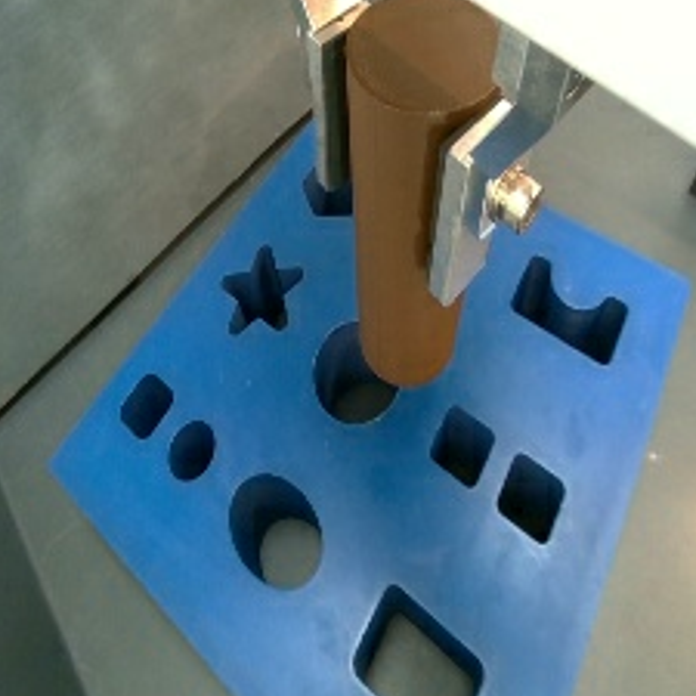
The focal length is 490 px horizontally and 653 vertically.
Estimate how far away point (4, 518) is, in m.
0.269
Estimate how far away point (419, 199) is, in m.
0.136
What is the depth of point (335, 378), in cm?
26.7
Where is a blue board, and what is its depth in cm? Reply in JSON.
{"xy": [487, 505], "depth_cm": 20.3}
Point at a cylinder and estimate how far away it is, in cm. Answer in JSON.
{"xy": [419, 63], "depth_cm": 12.8}
